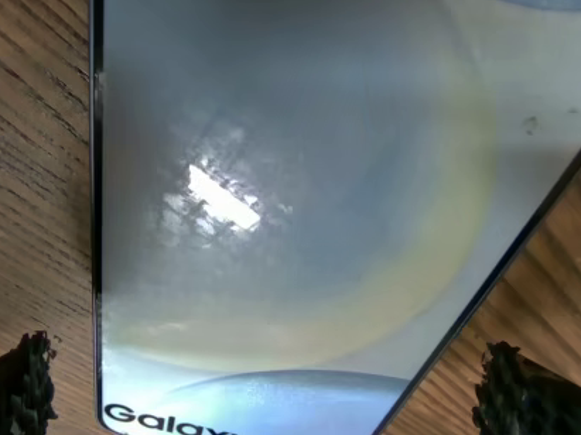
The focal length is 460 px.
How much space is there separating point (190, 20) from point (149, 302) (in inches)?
2.59

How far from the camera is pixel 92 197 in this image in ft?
0.30

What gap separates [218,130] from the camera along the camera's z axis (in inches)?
3.24

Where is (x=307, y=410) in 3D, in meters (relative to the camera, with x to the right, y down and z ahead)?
(0.005, 0.053, 0.128)

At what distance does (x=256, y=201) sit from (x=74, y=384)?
0.09 m

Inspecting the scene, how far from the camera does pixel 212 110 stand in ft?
0.26

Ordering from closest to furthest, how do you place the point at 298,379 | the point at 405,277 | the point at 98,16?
the point at 98,16 → the point at 405,277 → the point at 298,379

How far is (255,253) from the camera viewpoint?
0.10 metres

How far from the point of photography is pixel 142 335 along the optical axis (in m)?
0.11

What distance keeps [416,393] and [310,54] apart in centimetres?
9.6

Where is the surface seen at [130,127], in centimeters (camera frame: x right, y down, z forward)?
(-2.9, -1.6, 8.3)

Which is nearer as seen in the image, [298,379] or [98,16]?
[98,16]

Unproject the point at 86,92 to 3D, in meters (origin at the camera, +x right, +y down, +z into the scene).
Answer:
(-0.036, -0.022, 0.079)

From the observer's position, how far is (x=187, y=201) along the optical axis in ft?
0.30

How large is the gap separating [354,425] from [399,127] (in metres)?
0.09

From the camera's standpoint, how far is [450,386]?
0.12 meters

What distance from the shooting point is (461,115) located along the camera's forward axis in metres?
0.08

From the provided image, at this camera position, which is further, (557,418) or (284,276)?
(284,276)

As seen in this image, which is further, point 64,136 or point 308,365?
point 308,365

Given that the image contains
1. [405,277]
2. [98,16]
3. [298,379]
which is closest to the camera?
[98,16]

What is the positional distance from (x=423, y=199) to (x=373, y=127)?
0.02 metres

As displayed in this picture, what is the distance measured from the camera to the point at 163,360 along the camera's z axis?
119 millimetres

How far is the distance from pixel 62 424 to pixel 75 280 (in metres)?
0.07
